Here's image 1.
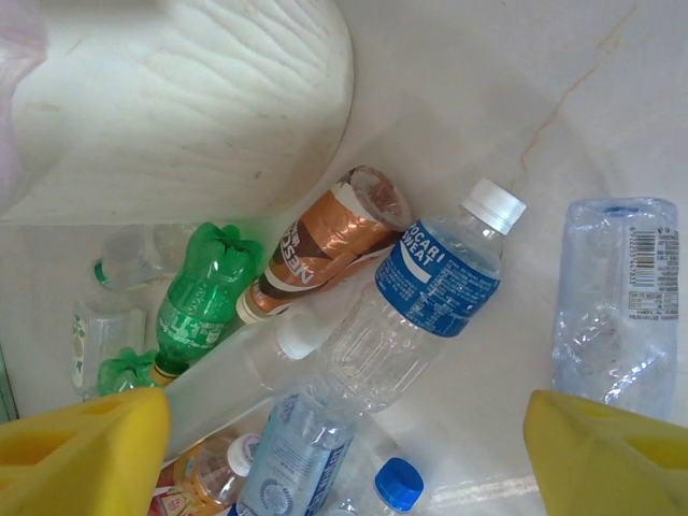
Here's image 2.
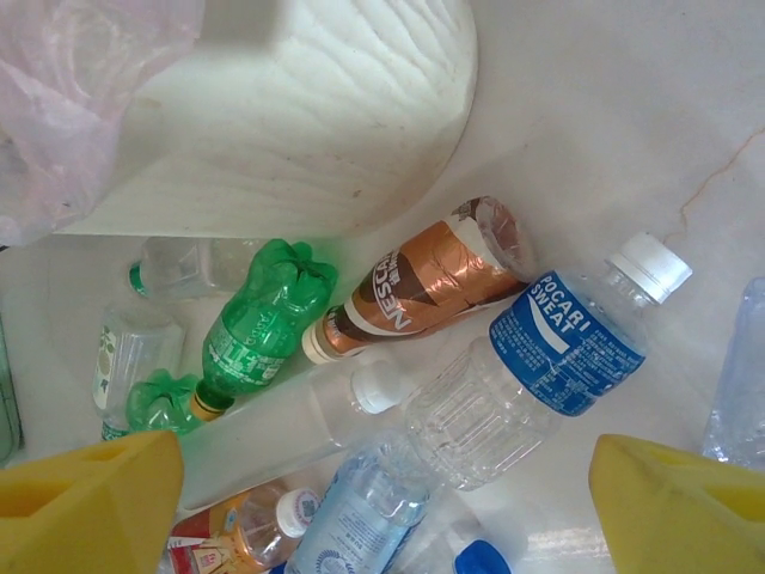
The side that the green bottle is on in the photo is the left.
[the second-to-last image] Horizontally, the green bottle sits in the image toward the left.
